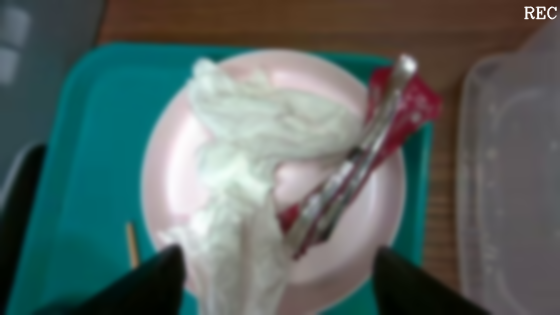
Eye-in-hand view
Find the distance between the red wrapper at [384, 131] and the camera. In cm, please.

16.2

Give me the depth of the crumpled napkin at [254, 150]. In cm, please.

19.6

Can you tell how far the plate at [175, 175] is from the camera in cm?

22.3

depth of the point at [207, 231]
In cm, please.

19.8

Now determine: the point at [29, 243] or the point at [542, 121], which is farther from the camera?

point at [29, 243]

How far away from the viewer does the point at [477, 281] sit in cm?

18.0

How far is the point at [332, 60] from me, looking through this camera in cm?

20.8

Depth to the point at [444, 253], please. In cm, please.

18.9

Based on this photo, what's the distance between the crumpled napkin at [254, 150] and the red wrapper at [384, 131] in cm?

8.5

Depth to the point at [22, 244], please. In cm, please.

23.8

